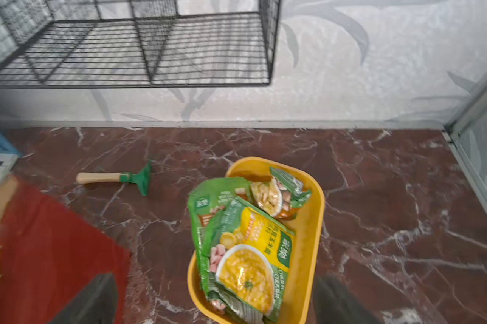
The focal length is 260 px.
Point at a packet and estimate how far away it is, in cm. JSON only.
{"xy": [279, 196], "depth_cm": 40.9}
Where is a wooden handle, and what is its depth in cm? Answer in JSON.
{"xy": [86, 177], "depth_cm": 51.9}
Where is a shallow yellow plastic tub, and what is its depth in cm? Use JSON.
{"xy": [249, 168], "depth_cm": 46.9}
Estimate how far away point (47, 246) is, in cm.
26.5
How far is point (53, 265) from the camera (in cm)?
26.6
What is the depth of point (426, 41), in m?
0.447
